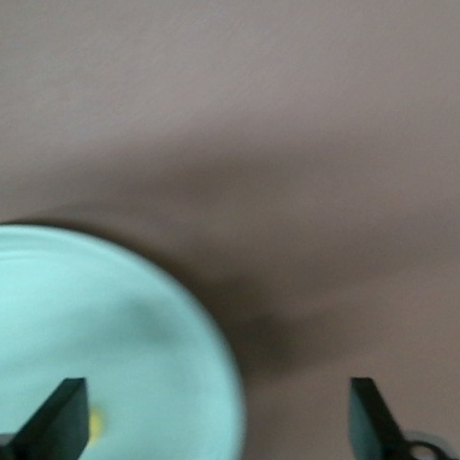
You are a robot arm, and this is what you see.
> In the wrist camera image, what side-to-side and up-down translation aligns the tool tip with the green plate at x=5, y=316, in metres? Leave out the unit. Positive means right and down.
[-0.103, -0.010]
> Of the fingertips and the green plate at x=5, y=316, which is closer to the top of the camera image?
the green plate at x=5, y=316
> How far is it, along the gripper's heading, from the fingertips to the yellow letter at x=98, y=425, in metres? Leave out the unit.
0.062
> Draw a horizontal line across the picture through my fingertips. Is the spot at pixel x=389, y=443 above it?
no
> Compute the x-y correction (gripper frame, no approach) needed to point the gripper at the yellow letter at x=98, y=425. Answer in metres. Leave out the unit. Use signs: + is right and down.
[-0.065, 0.049]
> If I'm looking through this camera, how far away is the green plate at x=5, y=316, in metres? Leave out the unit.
0.215
